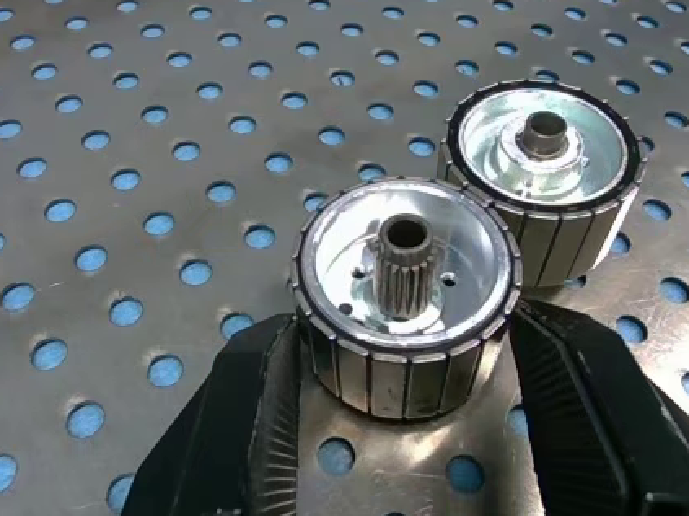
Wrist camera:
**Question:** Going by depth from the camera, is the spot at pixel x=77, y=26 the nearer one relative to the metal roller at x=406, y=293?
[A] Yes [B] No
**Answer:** B

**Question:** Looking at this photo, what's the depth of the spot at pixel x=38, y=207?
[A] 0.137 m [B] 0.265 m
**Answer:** A

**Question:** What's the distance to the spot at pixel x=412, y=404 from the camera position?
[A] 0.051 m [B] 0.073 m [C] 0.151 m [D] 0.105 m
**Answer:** D

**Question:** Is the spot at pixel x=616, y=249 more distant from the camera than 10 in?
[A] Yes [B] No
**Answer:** B

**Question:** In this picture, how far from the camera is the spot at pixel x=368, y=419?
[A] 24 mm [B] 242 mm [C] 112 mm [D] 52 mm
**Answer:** C

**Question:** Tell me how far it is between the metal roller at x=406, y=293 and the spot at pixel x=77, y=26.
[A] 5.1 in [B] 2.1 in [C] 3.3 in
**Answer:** A

